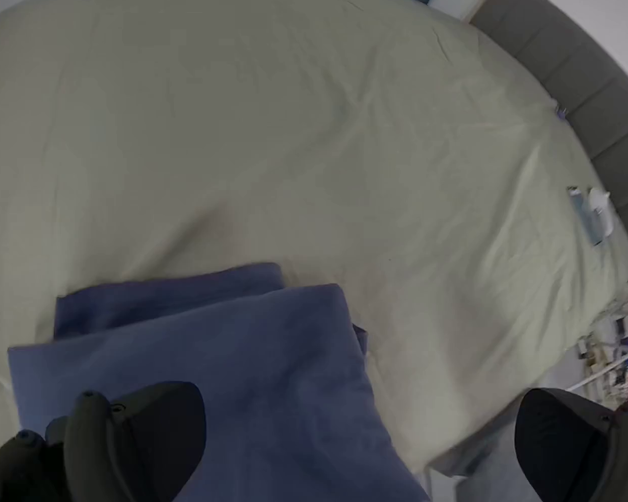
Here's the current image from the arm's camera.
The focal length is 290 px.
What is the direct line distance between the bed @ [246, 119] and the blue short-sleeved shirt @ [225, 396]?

22.6 centimetres

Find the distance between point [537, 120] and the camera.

48.4 centimetres

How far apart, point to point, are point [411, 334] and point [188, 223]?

19.0 centimetres

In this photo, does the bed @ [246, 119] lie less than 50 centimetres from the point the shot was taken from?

yes

